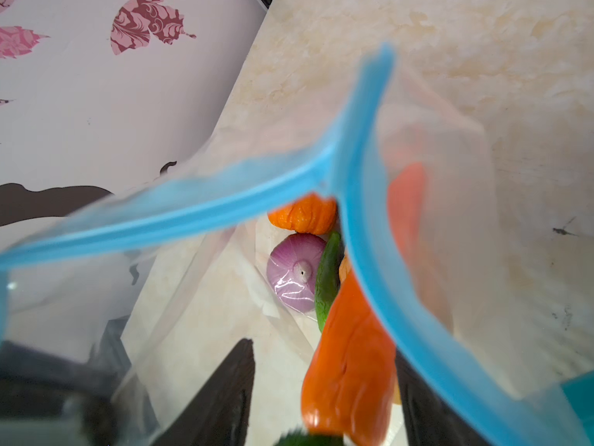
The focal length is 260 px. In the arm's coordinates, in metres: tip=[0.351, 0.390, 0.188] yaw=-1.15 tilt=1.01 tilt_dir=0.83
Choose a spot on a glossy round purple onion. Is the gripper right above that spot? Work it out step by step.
Glossy round purple onion: at (295, 272)
Going straight down, the gripper lands at: (427, 334)
Gap right in the picture ≈ -0.092 m
Gap up in the picture ≈ 0.049 m
Picture right, in the arm's axes = (cos(yaw), sin(yaw)) = (cos(-1.15), sin(-1.15)) = (0.408, -0.913)
Picture up, in the arm's axes = (-sin(yaw), cos(yaw)) = (0.913, 0.408)
Move = gap right × picture right + gap up × picture up = -0.092 × (0.408, -0.913) + 0.049 × (0.913, 0.408) = (0.007, 0.104) m
Goal = tip + move = (0.351, 0.390) + (0.007, 0.104) = (0.358, 0.494) m
Length of the move = √(0.007² + 0.104²) = 0.104 m
Lined up (within 0.02 m)? 0.104 ≥ 0.02, so no
